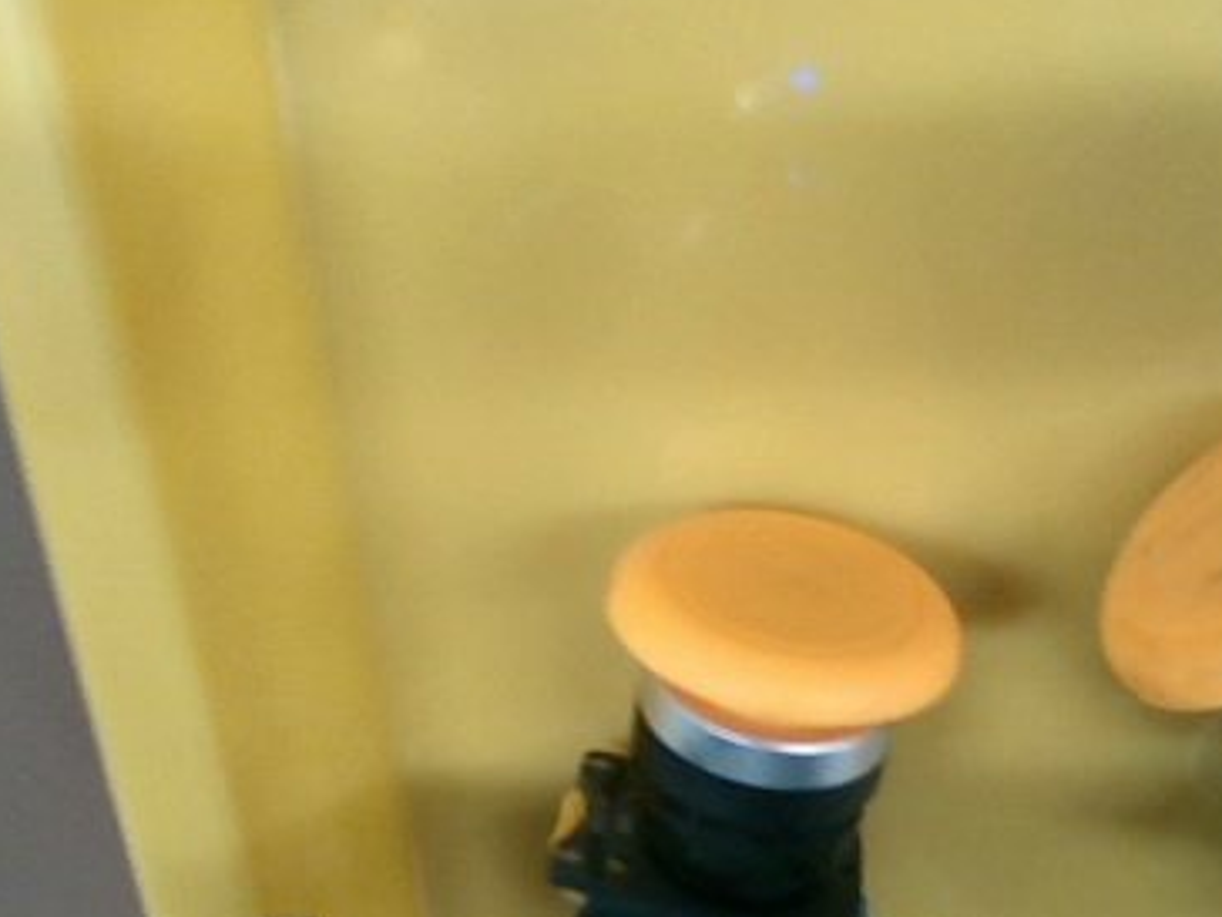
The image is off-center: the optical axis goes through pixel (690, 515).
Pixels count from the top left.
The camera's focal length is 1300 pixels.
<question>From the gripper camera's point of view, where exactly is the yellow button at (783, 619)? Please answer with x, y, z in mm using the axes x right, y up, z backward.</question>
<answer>10, -11, -137</answer>
